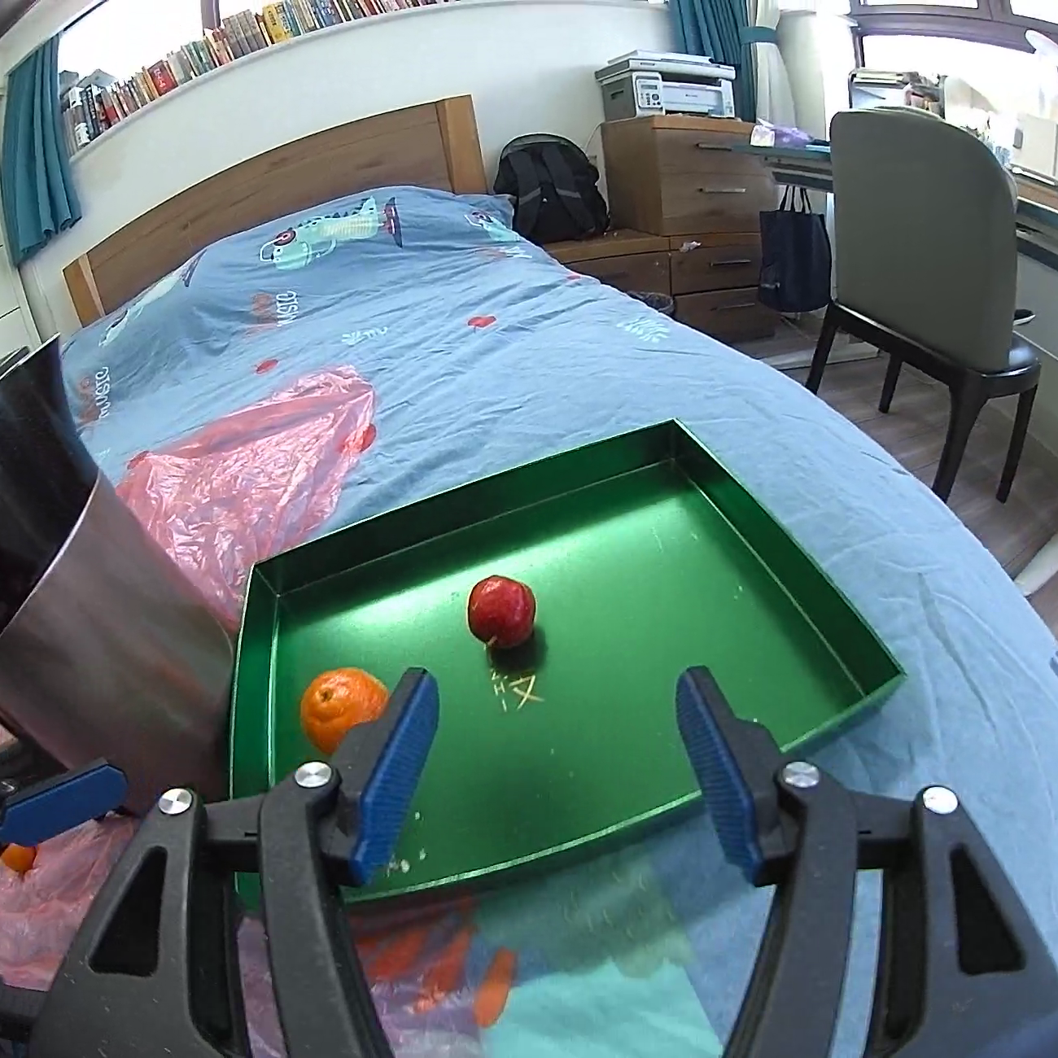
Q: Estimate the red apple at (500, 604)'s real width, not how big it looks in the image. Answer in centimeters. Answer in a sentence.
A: In reality, the red apple at (500, 604) is 3.3 centimeters wide.
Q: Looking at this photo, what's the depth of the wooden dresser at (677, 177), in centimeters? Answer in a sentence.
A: The range from the camera to the wooden dresser at (677, 177) is 120.8 centimeters.
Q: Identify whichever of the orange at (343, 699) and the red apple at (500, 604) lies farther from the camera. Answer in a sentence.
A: Between the orange at (343, 699) and the red apple at (500, 604), the object deeper in the scene is the red apple.
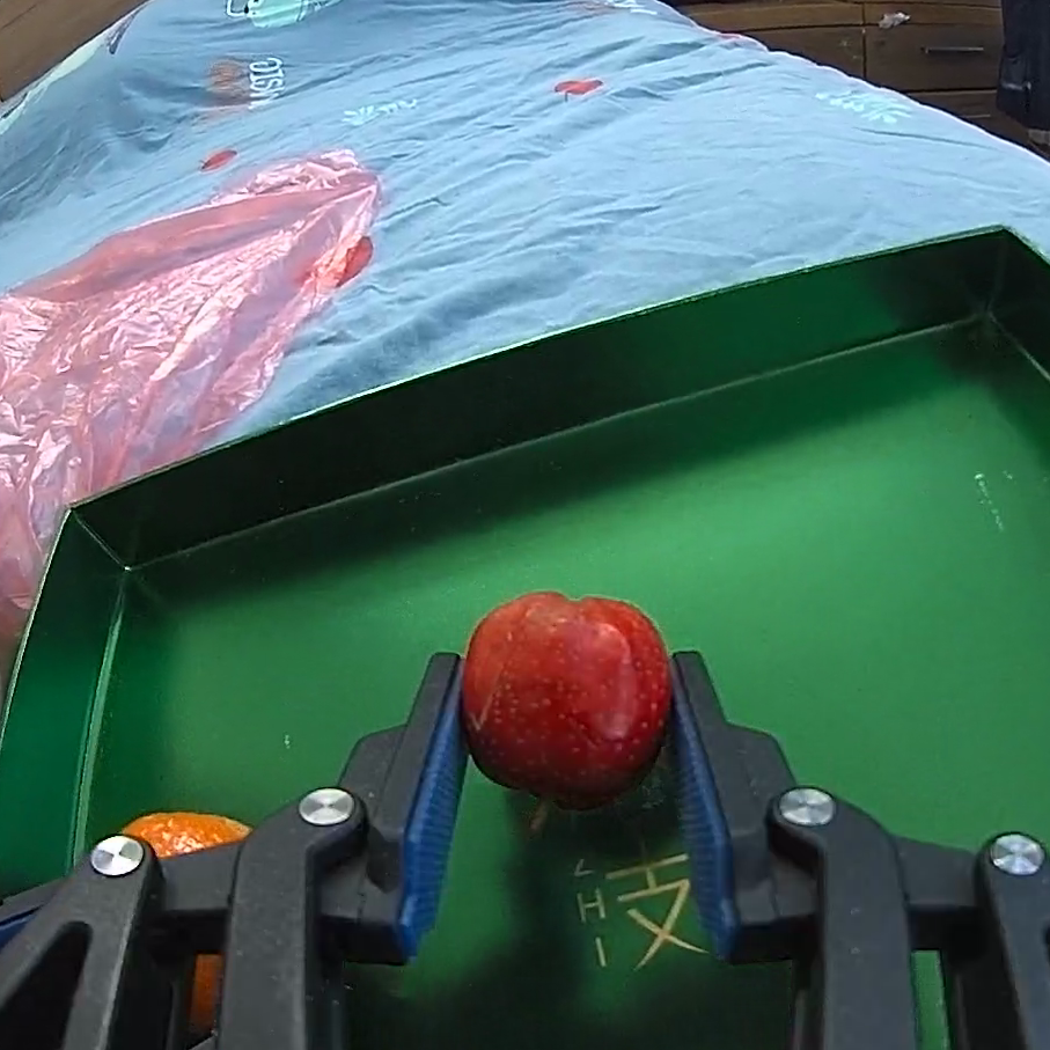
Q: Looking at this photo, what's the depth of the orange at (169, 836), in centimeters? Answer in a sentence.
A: The range from the camera to the orange at (169, 836) is 9.6 centimeters.
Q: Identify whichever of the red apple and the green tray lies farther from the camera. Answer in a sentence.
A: Between the red apple and the green tray, the object deeper in the scene is the green tray.
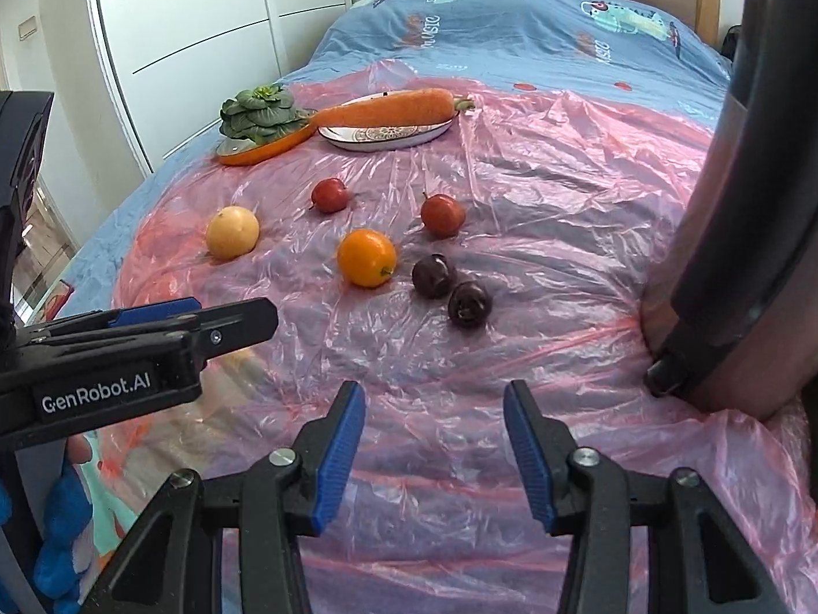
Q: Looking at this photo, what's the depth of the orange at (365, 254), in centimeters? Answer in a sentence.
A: The range from the camera to the orange at (365, 254) is 23.5 centimeters.
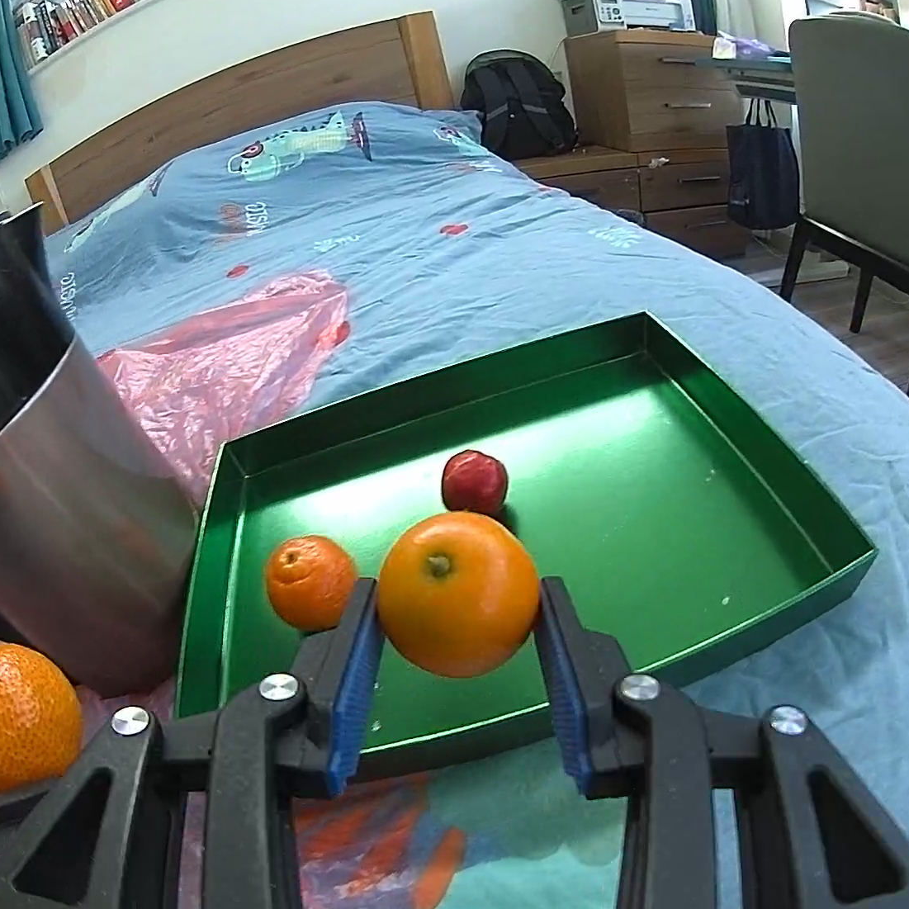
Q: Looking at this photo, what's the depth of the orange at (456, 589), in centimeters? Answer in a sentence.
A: The range from the camera to the orange at (456, 589) is 9.8 centimeters.
